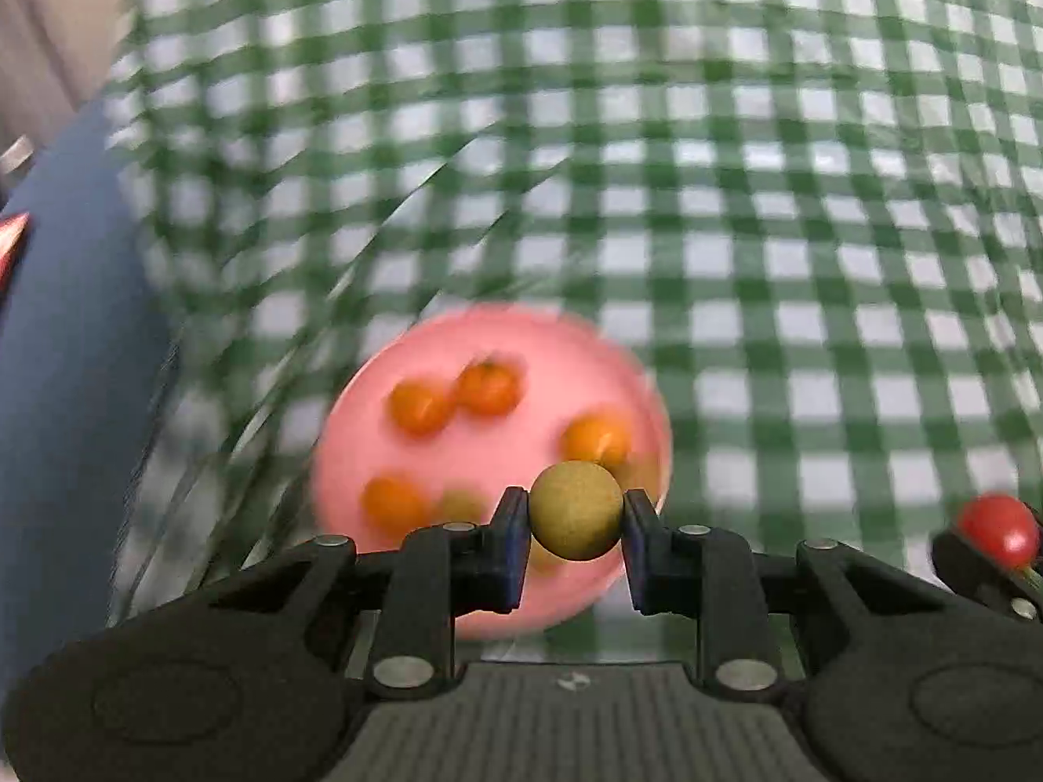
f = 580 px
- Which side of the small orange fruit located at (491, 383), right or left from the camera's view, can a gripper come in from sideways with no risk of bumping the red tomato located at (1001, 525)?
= left
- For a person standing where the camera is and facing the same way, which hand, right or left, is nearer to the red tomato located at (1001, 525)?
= right
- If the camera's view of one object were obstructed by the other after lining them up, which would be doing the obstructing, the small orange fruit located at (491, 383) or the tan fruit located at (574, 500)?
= the tan fruit
